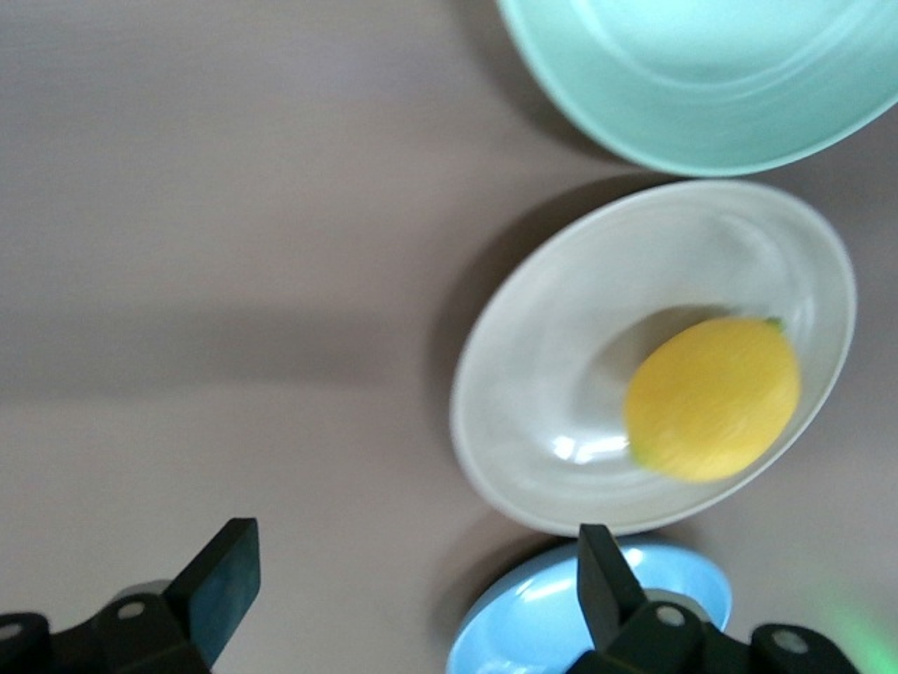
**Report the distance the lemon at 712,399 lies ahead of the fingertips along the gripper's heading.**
3 inches more.

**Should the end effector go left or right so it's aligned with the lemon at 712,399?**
My answer: right.

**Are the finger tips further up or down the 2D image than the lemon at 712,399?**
In the 2D image, the finger tips appear further down.

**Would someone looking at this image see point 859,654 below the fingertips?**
Yes.

